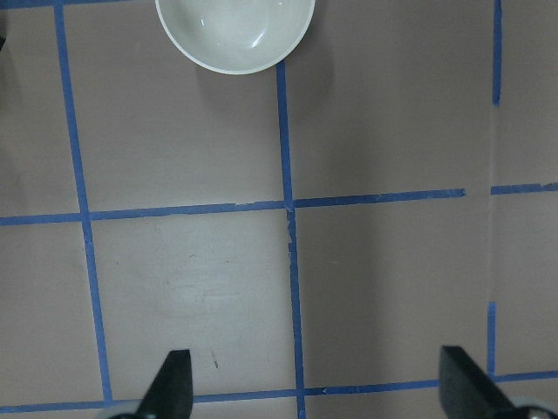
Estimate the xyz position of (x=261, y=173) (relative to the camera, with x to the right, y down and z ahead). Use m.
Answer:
(-0.024, -0.041, 0.467)

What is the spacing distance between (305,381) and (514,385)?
0.27 metres

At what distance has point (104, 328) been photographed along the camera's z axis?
49.2 centimetres

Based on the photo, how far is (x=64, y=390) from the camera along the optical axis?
19.82 inches

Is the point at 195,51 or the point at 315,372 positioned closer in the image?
the point at 195,51

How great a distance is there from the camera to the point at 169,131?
1.506 ft

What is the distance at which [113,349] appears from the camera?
497 mm

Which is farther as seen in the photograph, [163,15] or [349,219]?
[349,219]

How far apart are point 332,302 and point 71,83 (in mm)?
393

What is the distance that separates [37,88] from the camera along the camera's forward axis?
0.45 m

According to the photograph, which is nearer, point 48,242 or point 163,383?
point 163,383

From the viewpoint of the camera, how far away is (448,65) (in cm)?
45.1

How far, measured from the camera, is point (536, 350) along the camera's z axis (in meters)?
0.50

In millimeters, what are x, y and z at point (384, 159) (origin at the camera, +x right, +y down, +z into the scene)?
(118, -57, 466)

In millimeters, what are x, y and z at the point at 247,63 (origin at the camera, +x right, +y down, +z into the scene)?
(-38, -154, 428)

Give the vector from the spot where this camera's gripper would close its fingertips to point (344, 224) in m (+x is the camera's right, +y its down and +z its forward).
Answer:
(0.061, -0.040, 0.317)

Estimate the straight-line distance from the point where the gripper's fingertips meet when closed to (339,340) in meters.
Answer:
0.36

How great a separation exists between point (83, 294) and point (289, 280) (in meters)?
0.25

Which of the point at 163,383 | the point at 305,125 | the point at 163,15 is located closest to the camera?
the point at 163,383

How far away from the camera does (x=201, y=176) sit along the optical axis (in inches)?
18.38

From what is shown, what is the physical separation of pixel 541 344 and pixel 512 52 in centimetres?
35.5

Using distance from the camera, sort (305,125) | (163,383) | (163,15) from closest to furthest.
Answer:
(163,383), (163,15), (305,125)

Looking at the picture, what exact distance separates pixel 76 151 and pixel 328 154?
288 mm

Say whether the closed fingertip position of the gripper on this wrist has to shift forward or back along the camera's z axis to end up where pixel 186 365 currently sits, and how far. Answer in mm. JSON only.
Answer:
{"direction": "back", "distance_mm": 23}

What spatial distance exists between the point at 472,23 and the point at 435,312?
1.103 ft

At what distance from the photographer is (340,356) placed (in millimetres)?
501

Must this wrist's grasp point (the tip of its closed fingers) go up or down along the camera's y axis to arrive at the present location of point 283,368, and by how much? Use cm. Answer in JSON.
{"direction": "down", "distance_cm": 14.1}
